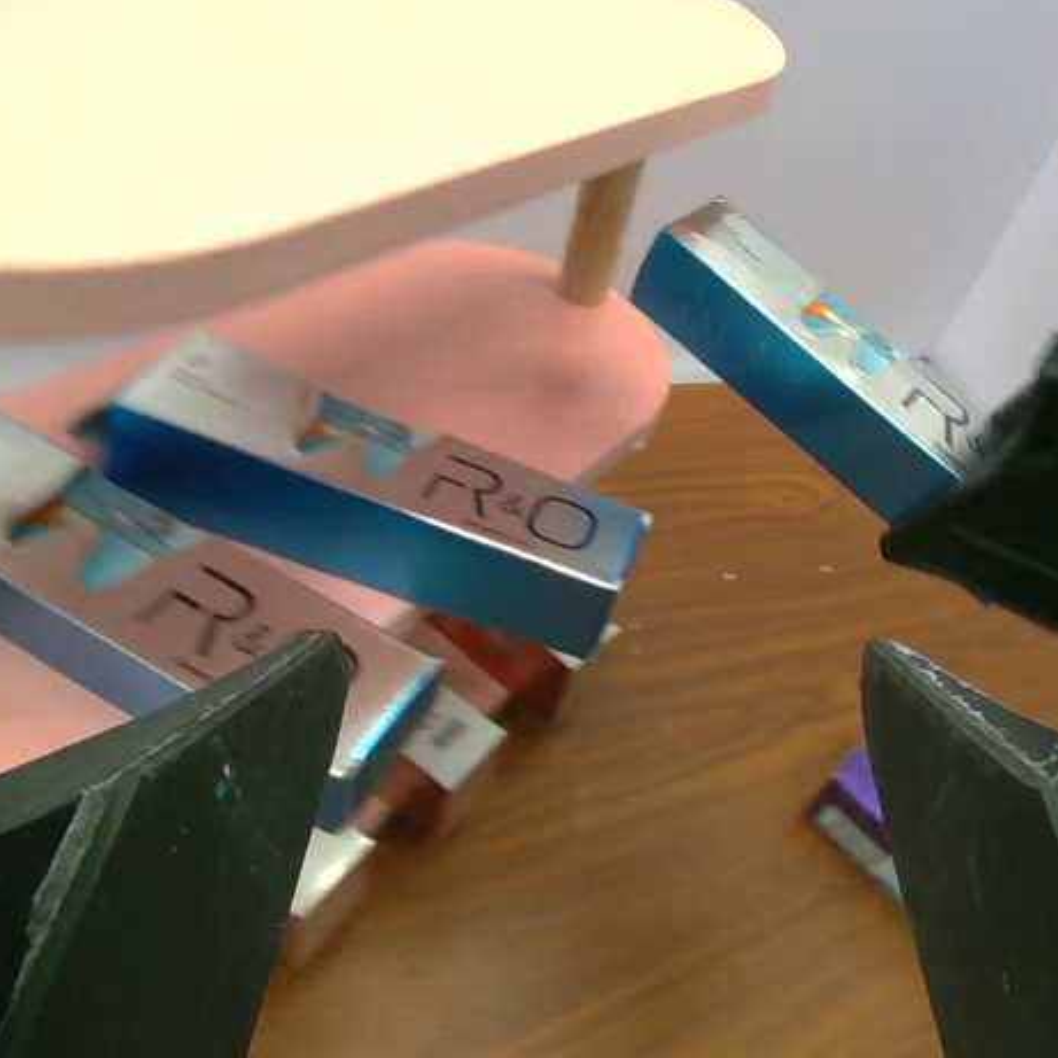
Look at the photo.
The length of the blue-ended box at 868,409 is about 142 millimeters.
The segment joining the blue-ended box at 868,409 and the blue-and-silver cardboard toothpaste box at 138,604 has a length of 242 millimeters.
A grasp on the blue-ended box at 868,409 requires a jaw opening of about 50 millimeters.
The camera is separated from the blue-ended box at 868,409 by 320 millimeters.
